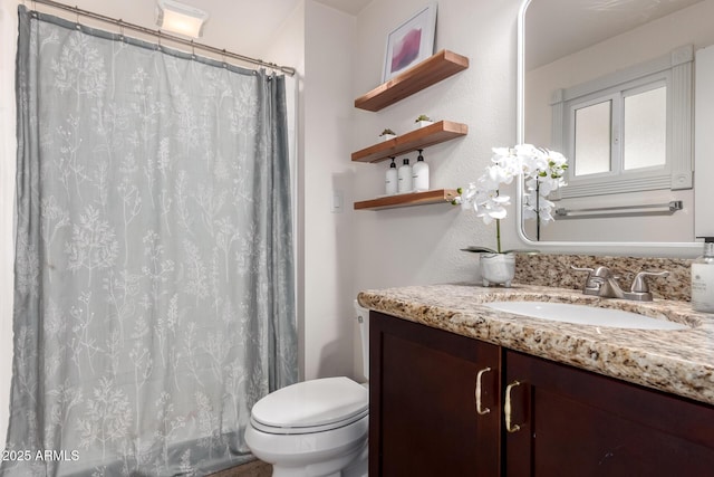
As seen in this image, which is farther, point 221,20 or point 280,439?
point 221,20

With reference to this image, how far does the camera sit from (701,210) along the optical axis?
0.90m

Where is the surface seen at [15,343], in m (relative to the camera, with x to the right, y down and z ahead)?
(-1.28, 0.39, 1.40)

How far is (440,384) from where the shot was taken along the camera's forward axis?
84cm

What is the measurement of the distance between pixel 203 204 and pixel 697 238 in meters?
1.78

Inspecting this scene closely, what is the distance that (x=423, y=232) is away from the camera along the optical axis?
5.62 feet

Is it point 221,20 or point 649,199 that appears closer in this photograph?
point 649,199

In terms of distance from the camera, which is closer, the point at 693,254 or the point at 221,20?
the point at 693,254

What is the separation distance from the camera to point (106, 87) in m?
1.57

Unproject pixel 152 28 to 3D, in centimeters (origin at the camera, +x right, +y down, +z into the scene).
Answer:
(-122, -125, 225)

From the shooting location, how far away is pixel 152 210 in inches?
65.1

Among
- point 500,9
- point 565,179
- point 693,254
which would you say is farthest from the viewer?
point 500,9

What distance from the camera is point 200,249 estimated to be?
1760 mm

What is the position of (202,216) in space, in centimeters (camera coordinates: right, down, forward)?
(-73, -10, 177)

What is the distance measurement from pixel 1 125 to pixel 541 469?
2.23 m

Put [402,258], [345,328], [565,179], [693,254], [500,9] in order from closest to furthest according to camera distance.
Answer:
1. [693,254]
2. [565,179]
3. [500,9]
4. [402,258]
5. [345,328]

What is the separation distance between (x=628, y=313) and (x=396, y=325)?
1.79 ft

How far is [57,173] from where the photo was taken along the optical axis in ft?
4.84

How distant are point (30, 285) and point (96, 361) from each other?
384 millimetres

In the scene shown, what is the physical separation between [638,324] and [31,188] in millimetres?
1983

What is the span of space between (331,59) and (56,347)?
1.90m

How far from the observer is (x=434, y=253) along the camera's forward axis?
1.65 metres

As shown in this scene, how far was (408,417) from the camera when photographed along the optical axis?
0.93 m
